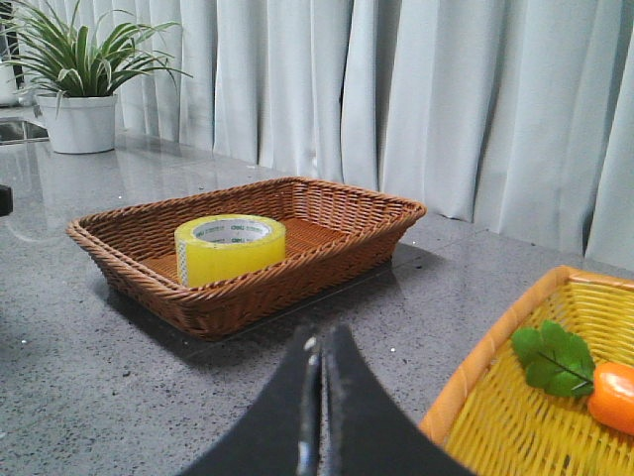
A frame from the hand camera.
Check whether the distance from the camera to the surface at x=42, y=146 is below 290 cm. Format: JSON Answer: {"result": true}
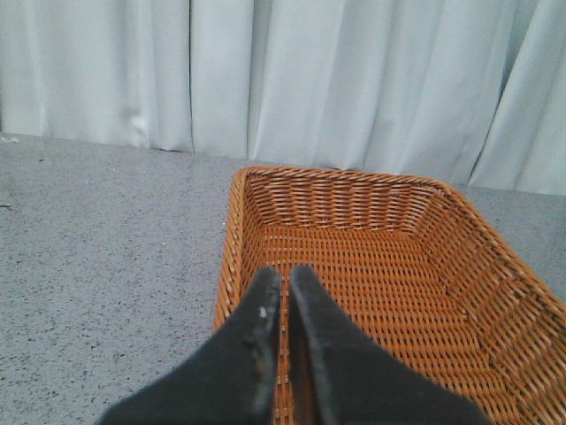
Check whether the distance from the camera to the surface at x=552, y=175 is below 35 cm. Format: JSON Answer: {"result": false}
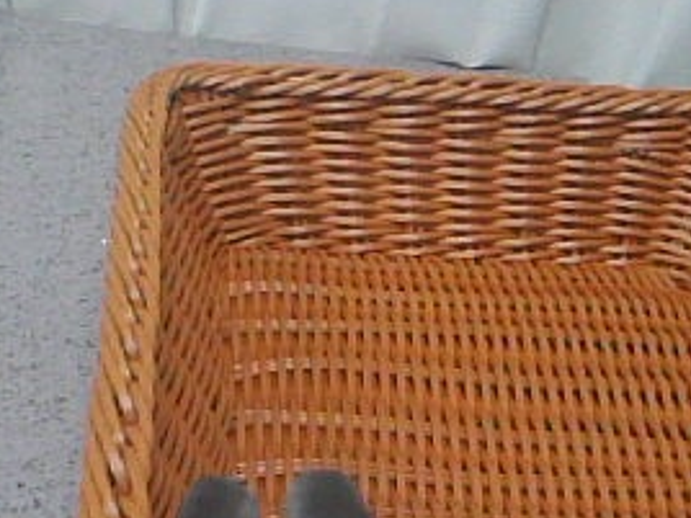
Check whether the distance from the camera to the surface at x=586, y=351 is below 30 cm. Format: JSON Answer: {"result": false}
